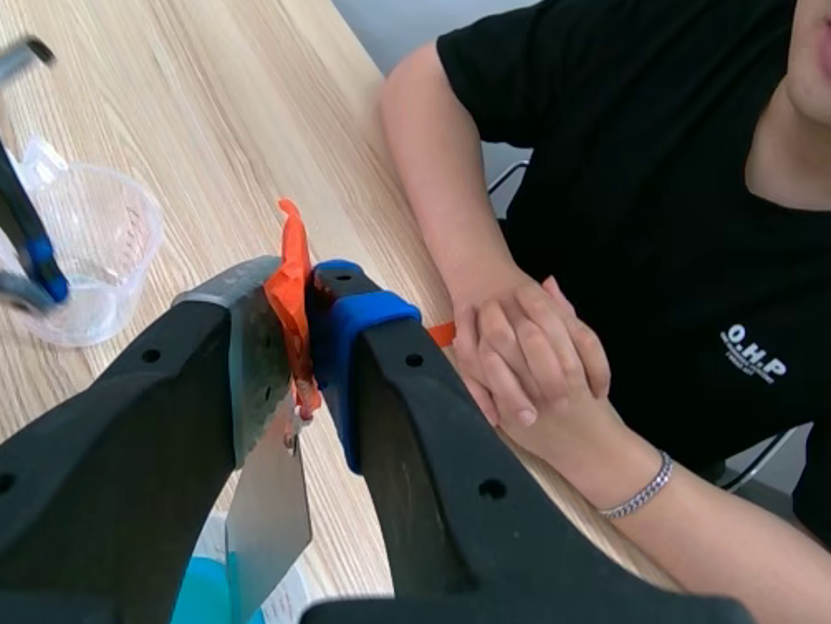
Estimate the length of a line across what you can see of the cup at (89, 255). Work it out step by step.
Actual span ≈ 11.2 cm
Endpoints: (86, 164), (92, 343)
Apparent span = √((92 - 86)² + (343 - 164)²) = 179 px
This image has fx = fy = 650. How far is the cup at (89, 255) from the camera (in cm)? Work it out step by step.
Depth = focal length × actual span / apparent span = 650 × 11.2 / 179 = 40.7 cm
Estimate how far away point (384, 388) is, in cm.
8.8
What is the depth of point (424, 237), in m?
0.590
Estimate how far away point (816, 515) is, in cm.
49.6
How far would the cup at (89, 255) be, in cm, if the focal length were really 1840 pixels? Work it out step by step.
Depth = focal length × actual span / apparent span = 1840 × 11.2 / 179 = 115.1 cm
